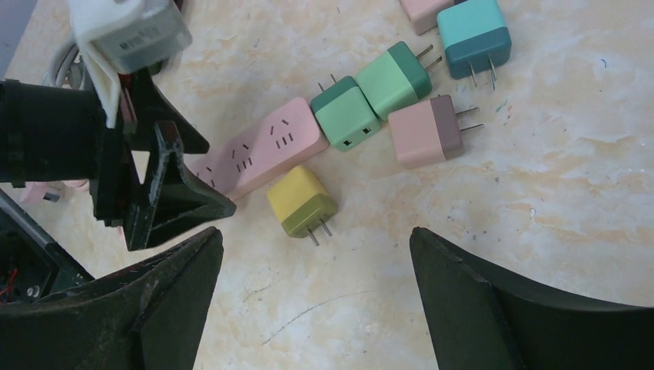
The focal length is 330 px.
Prompt: Pick the farther one: the point at (315, 59) or the point at (469, 342).
Response: point at (315, 59)

Prompt: The point at (502, 84) to the point at (315, 59), how far? [millimetres] Digits only.
Response: 160

Prompt: At what distance from the camera does the point at (69, 161) appear? [millimetres] Digits only.
Response: 190

Prompt: Distance of the point at (255, 35) from the lens? [millimetres] Digits only.
Response: 345

Prompt: How far is the point at (255, 35) away from the point at (69, 161)? [millimetres] Digits only.
Response: 224

Prompt: Find the distance between the point at (502, 84) and the camera. [millimetres] Digits only.
Response: 239

Prompt: How far does the point at (504, 174) lie from the point of view of this shot? [millimetres] Digits only.
Response: 228

Prompt: Need depth of the point at (568, 110) from the camera. [millimetres] Digits only.
Response: 219

